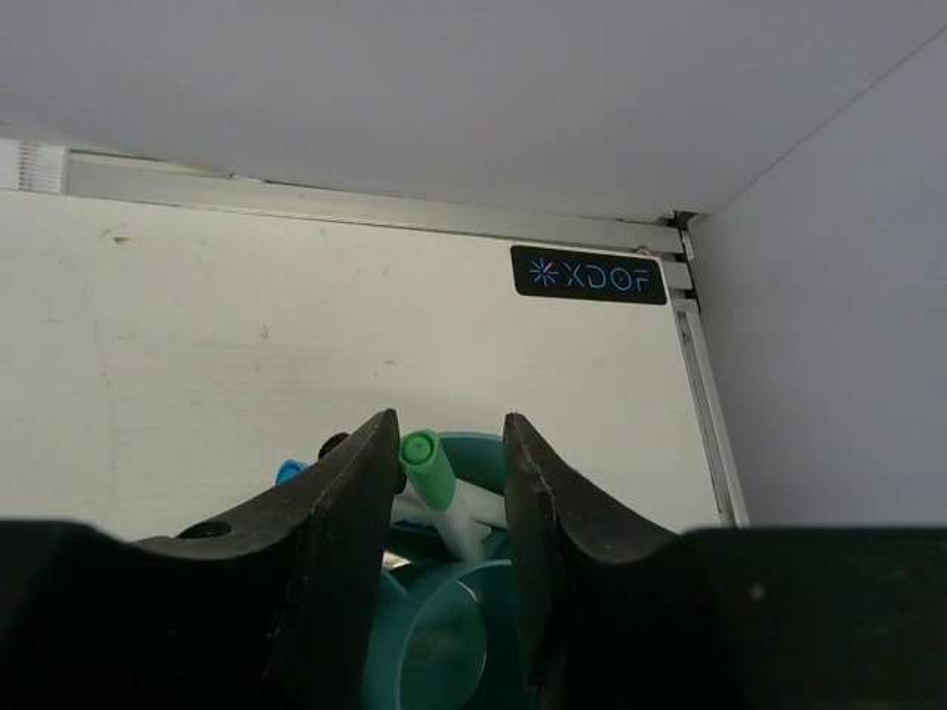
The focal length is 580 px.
claw tip to the green cap distance (centimeters):
1.9
